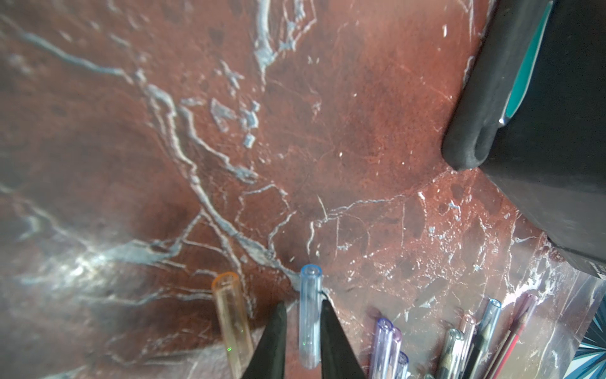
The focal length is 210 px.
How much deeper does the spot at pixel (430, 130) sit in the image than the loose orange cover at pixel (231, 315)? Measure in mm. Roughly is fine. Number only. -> 34
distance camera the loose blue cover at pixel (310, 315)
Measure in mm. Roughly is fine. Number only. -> 98
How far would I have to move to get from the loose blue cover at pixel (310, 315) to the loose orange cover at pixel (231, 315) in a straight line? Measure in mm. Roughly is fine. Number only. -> 36
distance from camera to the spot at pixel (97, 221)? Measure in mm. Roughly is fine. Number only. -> 62
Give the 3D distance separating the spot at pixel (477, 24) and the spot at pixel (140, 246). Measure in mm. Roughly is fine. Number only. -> 184
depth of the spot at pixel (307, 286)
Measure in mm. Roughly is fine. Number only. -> 95
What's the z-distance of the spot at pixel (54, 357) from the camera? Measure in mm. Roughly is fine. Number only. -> 64
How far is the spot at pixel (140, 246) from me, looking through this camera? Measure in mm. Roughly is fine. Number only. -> 68
